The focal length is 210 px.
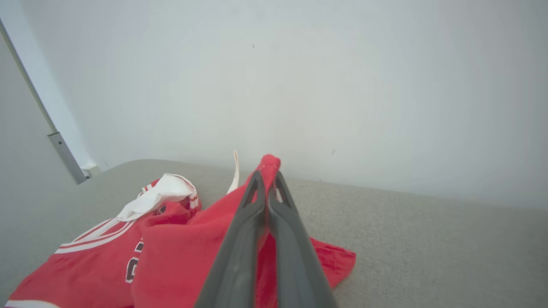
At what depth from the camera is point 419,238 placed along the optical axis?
25.9 cm

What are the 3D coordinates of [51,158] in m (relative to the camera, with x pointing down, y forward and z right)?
(-0.046, 0.862, -0.958)

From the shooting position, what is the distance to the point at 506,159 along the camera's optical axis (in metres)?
0.380

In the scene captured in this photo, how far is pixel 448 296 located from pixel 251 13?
565mm

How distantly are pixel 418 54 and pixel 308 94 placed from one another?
0.213m

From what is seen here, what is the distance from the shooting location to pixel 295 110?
0.496m

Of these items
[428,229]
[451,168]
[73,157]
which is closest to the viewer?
[428,229]

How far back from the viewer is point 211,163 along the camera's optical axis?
0.669m

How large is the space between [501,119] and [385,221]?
12.17 inches

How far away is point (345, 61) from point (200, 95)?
0.383 metres

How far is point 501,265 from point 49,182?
1.390 metres

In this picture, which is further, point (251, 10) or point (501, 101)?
point (251, 10)

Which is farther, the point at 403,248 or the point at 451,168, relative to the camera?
the point at 451,168

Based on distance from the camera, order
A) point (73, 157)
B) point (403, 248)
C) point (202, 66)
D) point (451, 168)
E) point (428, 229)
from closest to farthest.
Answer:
point (403, 248) < point (428, 229) < point (451, 168) < point (202, 66) < point (73, 157)

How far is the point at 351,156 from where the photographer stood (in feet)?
1.618

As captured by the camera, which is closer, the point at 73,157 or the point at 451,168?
the point at 451,168

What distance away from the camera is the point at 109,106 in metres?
0.750

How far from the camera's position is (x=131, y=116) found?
723mm

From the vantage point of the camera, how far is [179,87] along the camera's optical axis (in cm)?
59.7

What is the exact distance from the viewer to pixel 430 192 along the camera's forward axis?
1.511ft

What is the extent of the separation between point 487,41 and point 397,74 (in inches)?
5.52

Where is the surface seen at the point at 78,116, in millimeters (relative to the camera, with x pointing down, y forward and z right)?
(-219, 854, -824)

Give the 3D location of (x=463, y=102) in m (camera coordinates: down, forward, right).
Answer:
(-0.122, 0.370, 0.347)
